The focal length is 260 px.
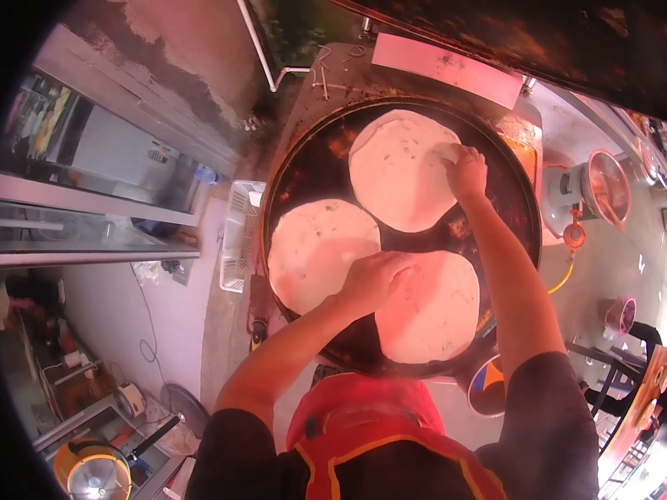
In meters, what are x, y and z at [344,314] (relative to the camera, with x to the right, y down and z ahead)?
(0.015, 0.091, 0.354)

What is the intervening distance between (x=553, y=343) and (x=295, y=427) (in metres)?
0.514

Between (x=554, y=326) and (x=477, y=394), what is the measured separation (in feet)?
1.107

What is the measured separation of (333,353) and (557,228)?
83.0cm

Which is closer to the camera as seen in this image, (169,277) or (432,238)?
(432,238)

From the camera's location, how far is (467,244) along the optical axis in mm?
464

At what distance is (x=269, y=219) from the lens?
48.7 centimetres

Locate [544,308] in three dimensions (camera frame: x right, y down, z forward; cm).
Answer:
(24.8, 7.1, 22.2)

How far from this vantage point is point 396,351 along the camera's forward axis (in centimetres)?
46.6

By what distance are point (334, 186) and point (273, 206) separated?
0.125 meters

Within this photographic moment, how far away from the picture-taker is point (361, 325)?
0.472 metres

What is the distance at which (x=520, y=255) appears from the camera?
0.278 metres

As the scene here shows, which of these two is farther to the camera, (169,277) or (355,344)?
(169,277)

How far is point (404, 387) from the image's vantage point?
60.3 centimetres

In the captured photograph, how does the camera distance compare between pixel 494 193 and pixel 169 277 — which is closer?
pixel 494 193

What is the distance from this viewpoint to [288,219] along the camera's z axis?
0.484 metres

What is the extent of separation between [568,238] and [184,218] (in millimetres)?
1703

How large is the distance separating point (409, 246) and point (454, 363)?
10.39 inches

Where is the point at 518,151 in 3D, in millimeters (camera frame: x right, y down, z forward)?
(448, -252, 478)

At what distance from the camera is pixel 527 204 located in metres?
0.442

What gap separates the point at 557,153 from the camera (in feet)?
2.066
